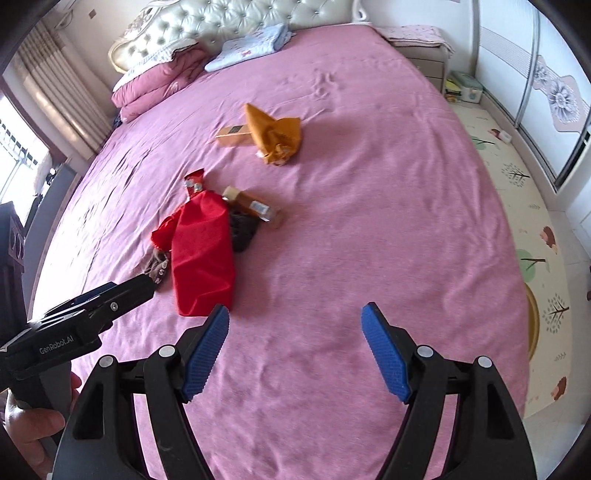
The camera is separated from the spot at column 215, row 328 by 3.9 inches.
The camera is separated from the spot at column 333, row 96 by 18.8 inches.
The camera is separated from the spot at column 275, row 76 by 25.3 inches.
The camera is separated from the spot at column 446, row 400 by 7.0 inches.
The camera is separated from the spot at column 371, row 78 by 19.4 inches.
